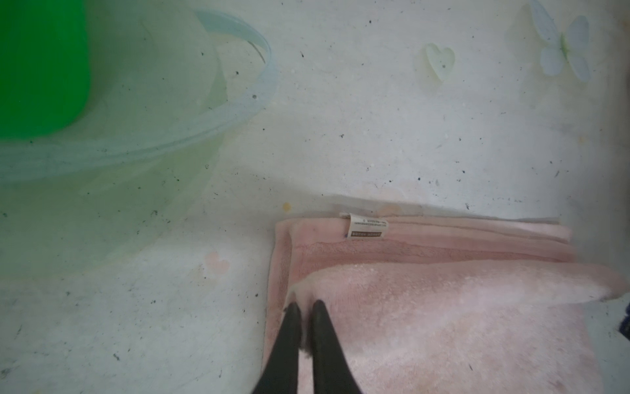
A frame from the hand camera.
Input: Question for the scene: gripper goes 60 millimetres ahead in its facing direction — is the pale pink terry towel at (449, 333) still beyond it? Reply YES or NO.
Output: NO
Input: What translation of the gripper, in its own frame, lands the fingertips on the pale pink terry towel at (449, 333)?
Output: The TCP reaches the pale pink terry towel at (449, 333) after a tool-frame translation of 112 millimetres right, 82 millimetres down and 44 millimetres forward.
